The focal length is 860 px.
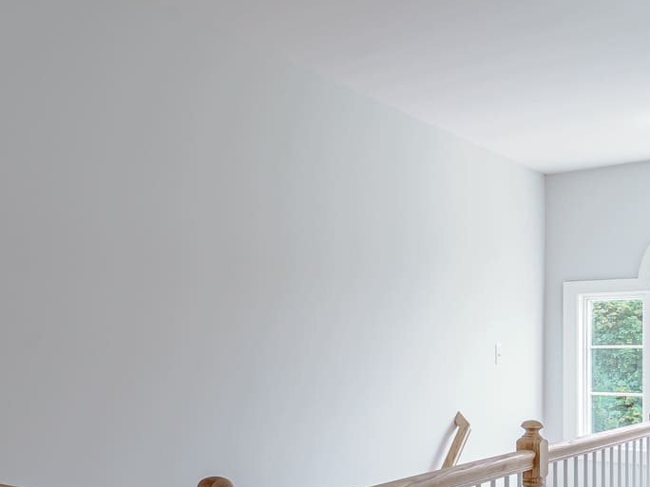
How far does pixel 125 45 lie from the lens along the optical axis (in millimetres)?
2863

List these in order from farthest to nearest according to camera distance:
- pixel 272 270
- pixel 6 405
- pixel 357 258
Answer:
pixel 357 258
pixel 272 270
pixel 6 405

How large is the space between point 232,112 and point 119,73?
24.0 inches

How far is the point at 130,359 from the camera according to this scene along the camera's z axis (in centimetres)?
272

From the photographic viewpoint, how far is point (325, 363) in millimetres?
3796

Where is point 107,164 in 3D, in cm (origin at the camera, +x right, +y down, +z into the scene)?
(-70, -25, 273)

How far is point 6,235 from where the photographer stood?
232 cm

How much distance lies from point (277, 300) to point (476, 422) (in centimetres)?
216

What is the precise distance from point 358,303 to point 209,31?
147cm

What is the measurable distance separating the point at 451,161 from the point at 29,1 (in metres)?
2.95

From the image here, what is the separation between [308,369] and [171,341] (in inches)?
36.0

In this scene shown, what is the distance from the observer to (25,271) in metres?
2.36

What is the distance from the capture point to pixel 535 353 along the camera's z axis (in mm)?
5991

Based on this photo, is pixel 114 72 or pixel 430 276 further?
pixel 430 276

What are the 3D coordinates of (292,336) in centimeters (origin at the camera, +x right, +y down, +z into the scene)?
(-15, 39, 357)

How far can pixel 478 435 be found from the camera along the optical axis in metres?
5.19

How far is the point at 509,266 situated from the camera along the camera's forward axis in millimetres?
5676

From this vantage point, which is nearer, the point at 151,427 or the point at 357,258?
the point at 151,427

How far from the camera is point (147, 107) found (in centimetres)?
293

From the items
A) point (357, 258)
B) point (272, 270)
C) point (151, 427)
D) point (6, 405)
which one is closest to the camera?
point (6, 405)

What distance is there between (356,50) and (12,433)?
2.09m

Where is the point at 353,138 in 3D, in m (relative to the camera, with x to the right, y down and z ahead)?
(0.10, -0.47, 4.13)

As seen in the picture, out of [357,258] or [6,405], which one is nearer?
[6,405]
